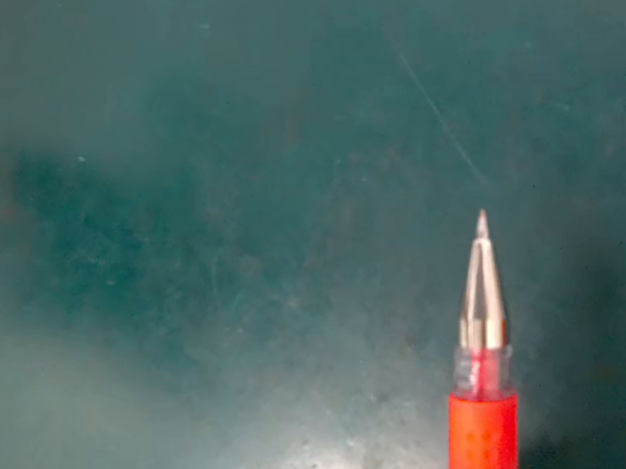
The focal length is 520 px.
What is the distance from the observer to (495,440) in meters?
0.069

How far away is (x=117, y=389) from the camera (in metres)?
0.155

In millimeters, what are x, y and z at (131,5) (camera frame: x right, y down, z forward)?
(-45, -57, 166)

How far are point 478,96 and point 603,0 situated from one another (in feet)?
0.103

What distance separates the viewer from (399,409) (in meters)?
0.113

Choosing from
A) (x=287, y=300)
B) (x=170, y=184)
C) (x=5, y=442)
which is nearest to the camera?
(x=287, y=300)

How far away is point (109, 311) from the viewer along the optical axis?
15.9 centimetres

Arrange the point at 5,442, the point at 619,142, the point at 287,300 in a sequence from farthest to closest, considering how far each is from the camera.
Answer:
the point at 5,442 > the point at 287,300 > the point at 619,142

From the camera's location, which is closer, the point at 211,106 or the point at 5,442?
the point at 211,106

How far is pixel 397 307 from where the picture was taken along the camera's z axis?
116mm

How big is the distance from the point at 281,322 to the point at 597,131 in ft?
0.272

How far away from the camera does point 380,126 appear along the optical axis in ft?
0.403

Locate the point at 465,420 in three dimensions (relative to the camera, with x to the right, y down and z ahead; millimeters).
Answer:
(22, 25, 71)

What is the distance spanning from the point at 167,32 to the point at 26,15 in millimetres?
52

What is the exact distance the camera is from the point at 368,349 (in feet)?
0.389

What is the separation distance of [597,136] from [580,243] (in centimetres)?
2.1

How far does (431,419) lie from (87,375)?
97mm

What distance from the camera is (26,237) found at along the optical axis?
17.8 centimetres

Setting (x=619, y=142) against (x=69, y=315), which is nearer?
(x=619, y=142)

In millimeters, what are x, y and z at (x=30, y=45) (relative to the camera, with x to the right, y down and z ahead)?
(-75, -49, 185)

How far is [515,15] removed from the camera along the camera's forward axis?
4.27 inches

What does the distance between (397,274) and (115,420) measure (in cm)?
8.6

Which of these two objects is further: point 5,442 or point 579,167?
point 5,442
